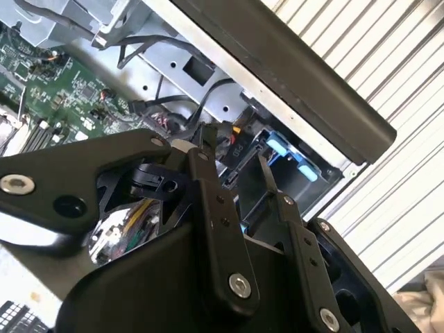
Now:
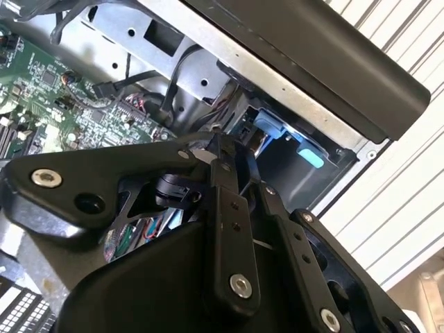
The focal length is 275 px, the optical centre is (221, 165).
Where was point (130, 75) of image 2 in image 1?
[159, 97]
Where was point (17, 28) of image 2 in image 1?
[70, 49]
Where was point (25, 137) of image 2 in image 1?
[58, 139]
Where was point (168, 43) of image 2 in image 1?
[201, 76]
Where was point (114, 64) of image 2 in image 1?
[145, 87]
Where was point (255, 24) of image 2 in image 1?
[276, 71]
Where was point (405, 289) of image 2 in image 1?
hidden
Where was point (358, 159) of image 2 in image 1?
[343, 176]
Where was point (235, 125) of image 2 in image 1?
[252, 143]
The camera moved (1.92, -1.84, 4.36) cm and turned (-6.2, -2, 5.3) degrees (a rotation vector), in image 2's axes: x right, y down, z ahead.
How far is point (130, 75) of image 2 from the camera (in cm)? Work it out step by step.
In image 1: (159, 97)
Lens distortion: small
Corrected for the turn = (159, 97) rotated by (6.2, 2, -5.3) degrees = (160, 71)
Parallax in x = 160 - 130 = 30 px
Pixels from centre = 160 - 221 = -61 px
Depth = (focal length * move right - pixels from centre * move ahead) / parallax = (275 * 1.92 - (-61) * 4.36) / 30 = (528 - (-265.96)) / 30 = 793.96 / 30 = 26.5 cm
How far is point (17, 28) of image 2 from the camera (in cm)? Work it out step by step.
In image 1: (70, 49)
Lens distortion: small
Corrected for the turn = (70, 49) rotated by (6.2, 2, -5.3) degrees = (63, 30)
Parallax in x = 63 - 17 = 46 px
Pixels from centre = 63 - 221 = -158 px
Depth = (focal length * move right - pixels from centre * move ahead) / parallax = (275 * 1.92 - (-158) * 4.36) / 46 = (528 - (-688.88)) / 46 = 1216.88 / 46 = 26.5 cm
